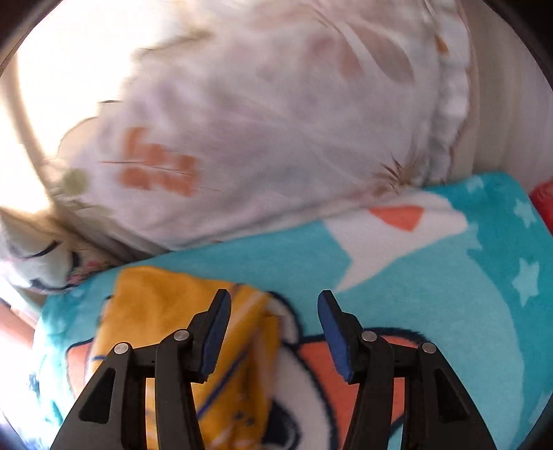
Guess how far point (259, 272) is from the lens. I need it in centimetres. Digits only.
20.8
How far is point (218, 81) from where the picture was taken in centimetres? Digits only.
10.4
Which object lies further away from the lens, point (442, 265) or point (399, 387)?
point (442, 265)
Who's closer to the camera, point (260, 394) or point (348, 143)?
point (260, 394)
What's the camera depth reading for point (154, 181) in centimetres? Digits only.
15.5
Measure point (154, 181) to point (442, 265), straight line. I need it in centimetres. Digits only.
26.0
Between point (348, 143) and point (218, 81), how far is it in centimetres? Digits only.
10.2
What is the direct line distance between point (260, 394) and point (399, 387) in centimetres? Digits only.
10.2
